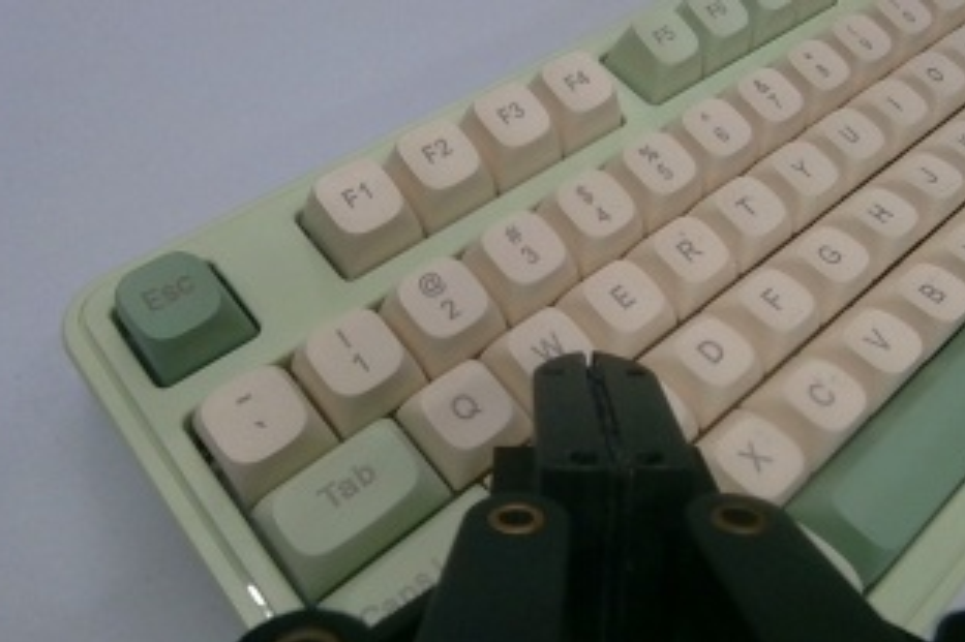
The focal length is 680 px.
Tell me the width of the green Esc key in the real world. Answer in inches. 0.7in
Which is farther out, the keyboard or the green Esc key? the keyboard
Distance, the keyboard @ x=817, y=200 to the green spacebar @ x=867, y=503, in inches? 2.7in
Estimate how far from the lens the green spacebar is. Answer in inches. 4.5in
